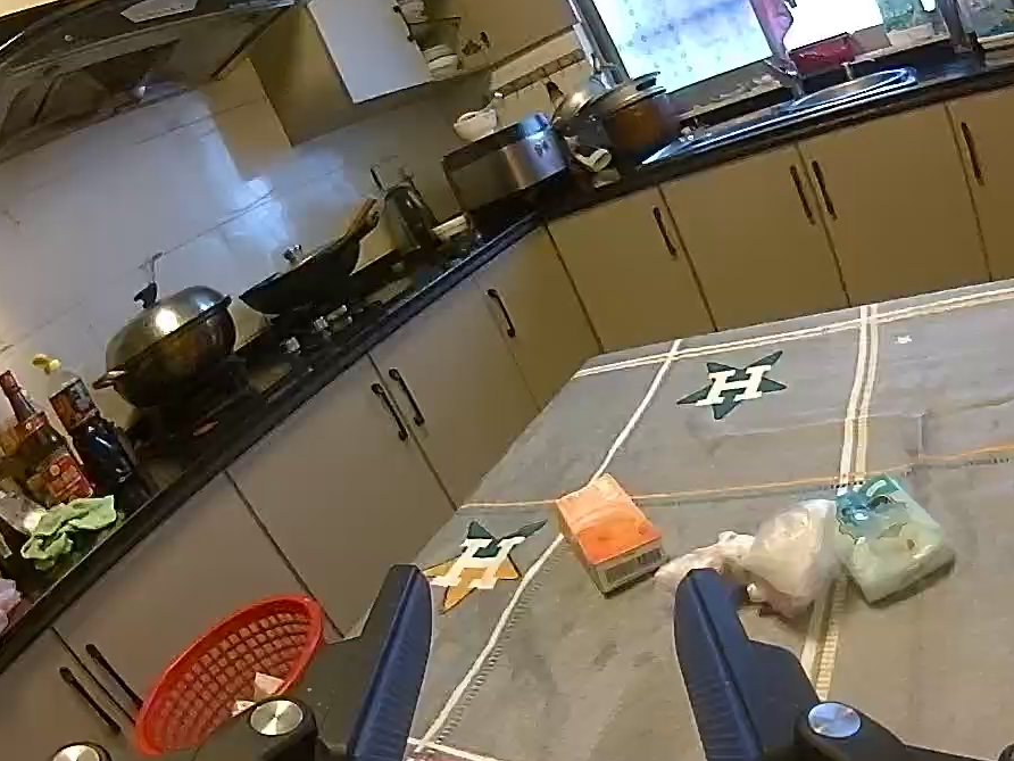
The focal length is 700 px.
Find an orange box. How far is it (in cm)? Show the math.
Location: (605, 534)
Edges: (575, 557), (642, 512)
Size in the image = sqrt((642 - 575)^2 + (557 - 512)^2) = 81 px
Real size ≈ 5.4 cm
Distance = focal length * real size / size in the image = 700 * 5.4 / 81 = 46.7 cm
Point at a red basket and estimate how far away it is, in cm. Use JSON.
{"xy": [226, 670], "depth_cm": 59.3}
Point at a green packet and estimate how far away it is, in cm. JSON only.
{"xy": [891, 539], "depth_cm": 32.7}
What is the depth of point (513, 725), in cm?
36.1
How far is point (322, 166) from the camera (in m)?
1.950
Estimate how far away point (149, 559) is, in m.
0.904
